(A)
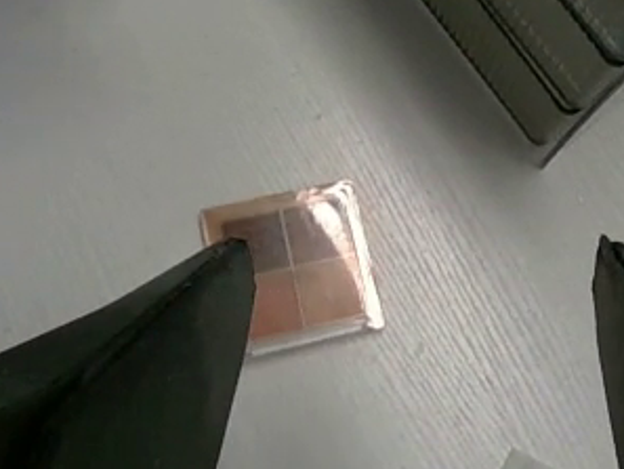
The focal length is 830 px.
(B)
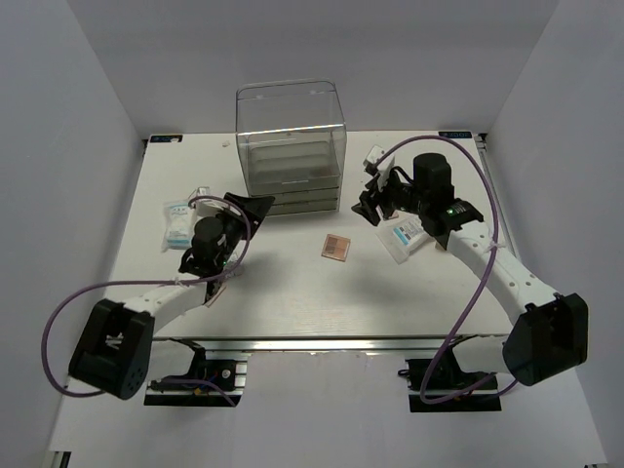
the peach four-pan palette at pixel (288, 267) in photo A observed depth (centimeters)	36.8
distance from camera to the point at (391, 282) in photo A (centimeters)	37.1
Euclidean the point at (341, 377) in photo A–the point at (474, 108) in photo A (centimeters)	14.0
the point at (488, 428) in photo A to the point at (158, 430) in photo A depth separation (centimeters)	24.5
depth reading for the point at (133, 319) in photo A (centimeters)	11.0
